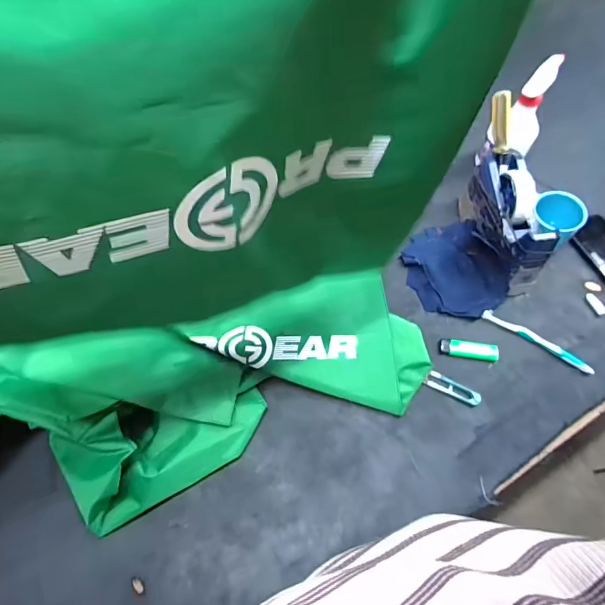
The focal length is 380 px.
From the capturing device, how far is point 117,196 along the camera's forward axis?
19.1 cm

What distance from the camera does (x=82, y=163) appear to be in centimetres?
16.7

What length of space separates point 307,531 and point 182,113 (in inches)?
18.41

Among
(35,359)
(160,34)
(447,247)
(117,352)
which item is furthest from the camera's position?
(447,247)

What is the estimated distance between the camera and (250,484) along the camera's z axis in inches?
19.32

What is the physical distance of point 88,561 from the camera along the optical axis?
45.4cm

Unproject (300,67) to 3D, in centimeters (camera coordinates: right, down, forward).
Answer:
(-0.1, -11.7, 19.2)

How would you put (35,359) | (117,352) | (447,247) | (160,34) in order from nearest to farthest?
1. (160,34)
2. (35,359)
3. (117,352)
4. (447,247)

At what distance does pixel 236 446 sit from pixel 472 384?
33.5 centimetres

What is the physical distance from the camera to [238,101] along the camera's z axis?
18.1 cm

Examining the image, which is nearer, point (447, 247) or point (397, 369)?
point (397, 369)

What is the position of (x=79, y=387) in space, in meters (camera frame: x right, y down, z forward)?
(-0.256, 0.098, 0.443)

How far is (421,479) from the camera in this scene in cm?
48.5

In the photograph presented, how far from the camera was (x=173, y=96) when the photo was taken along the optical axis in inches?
6.56

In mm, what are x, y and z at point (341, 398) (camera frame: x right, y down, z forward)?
(55, 135, 537)

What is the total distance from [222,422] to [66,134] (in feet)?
1.300

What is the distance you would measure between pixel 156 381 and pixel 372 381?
0.282 m

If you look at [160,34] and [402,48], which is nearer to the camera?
[160,34]

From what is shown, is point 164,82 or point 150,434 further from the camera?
point 150,434

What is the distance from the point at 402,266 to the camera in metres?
0.641

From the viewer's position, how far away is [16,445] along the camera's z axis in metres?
0.516

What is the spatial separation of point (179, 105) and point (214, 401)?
393 mm

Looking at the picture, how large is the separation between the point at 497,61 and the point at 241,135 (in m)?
0.160
